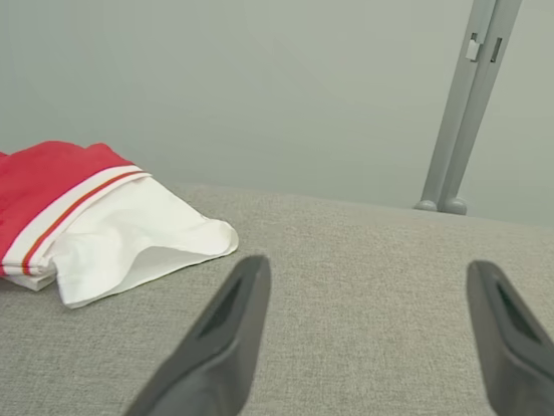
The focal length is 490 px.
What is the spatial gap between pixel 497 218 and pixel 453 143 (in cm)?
17.0

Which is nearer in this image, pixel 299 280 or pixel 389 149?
pixel 299 280

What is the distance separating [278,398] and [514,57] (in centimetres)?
63.3

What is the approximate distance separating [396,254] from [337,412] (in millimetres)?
163

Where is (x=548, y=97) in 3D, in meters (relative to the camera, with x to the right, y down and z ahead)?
(0.407, -0.168, 0.695)

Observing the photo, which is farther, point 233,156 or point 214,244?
point 233,156

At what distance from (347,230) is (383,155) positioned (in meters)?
0.367

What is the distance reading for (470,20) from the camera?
2.117ft

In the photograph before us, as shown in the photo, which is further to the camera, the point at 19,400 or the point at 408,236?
the point at 408,236

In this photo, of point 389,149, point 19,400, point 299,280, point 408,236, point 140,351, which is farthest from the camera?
point 389,149

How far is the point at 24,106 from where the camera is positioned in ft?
2.402

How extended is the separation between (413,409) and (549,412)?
0.191m

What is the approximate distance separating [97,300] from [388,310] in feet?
0.570

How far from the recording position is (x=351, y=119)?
713 millimetres

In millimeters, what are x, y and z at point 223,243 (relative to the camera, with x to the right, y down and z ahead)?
(-36, 25, 343)

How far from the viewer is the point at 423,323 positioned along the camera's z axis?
293 mm

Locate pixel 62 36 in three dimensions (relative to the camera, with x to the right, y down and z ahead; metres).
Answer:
(-0.273, -0.220, 0.687)

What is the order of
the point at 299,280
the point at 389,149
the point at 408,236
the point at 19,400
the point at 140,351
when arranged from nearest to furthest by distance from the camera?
the point at 19,400, the point at 140,351, the point at 299,280, the point at 408,236, the point at 389,149

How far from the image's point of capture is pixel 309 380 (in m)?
0.249

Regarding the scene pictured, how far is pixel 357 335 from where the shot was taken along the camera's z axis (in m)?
0.281

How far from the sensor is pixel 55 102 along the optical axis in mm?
728

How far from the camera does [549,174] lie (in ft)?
2.461

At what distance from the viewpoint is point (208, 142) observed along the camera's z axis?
0.742 m
